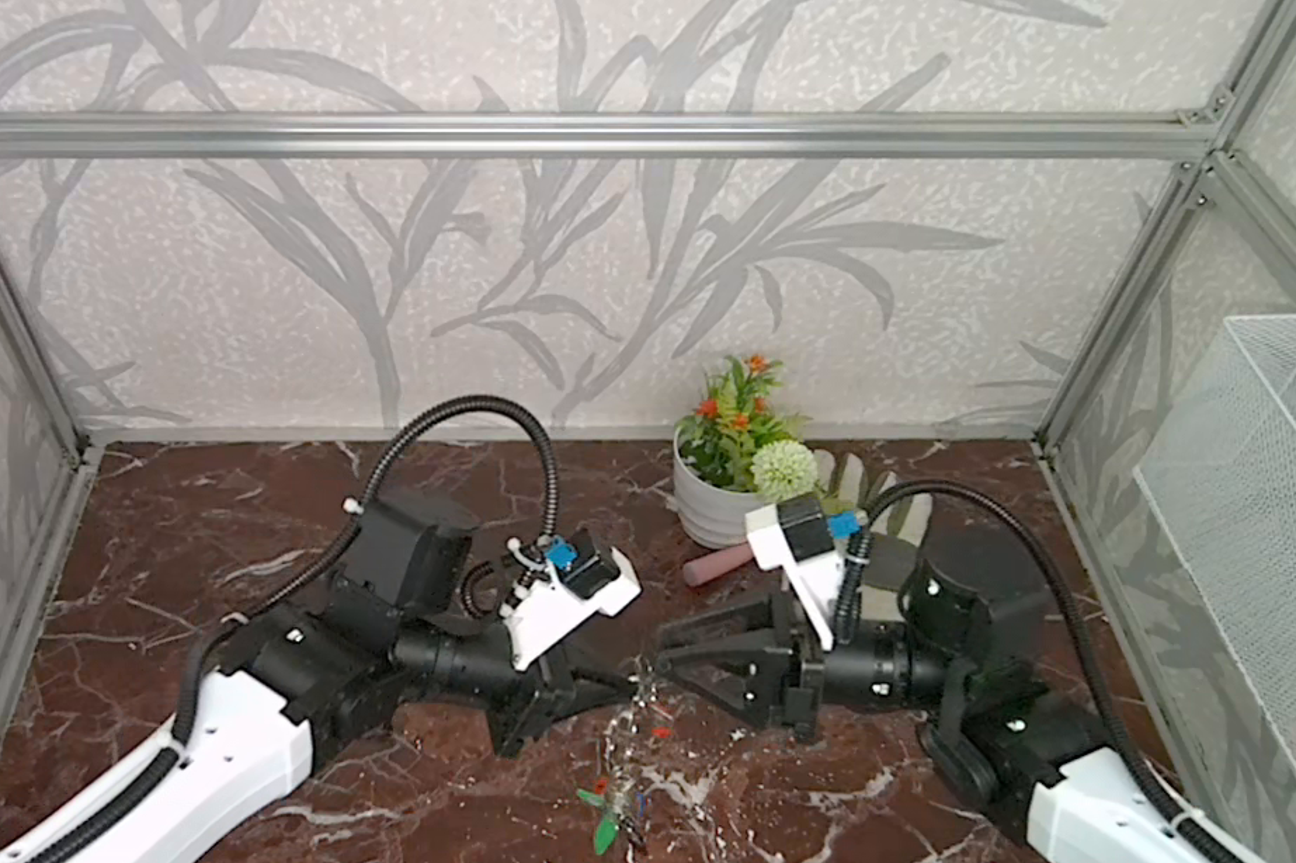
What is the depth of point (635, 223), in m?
1.079
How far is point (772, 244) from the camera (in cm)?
109.6
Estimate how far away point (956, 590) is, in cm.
58.6
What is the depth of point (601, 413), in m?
1.268
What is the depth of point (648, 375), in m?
1.229
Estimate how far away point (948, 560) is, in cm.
59.9
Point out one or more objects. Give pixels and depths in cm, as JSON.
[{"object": "white flower pot with plant", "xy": [735, 453], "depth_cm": 103.0}]
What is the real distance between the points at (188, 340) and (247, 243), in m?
0.157
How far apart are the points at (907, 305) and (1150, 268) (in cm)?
23.7
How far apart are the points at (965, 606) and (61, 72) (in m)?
0.888
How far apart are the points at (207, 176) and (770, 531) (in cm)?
70.2
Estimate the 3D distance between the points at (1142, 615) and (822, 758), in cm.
44.1
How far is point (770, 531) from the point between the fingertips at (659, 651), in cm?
12.0
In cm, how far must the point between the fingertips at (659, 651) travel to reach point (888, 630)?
14.7
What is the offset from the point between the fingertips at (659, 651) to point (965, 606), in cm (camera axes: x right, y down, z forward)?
16.1, -3.8, -10.0
